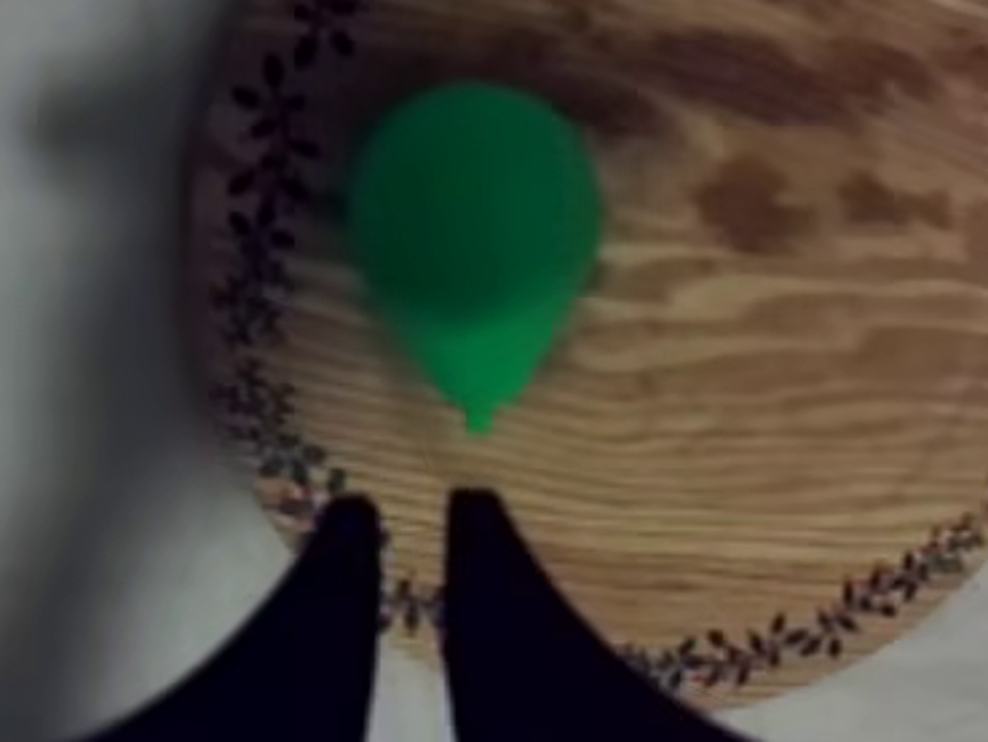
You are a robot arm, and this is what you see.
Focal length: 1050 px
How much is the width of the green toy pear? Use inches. 2.5
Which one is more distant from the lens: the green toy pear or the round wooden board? round wooden board
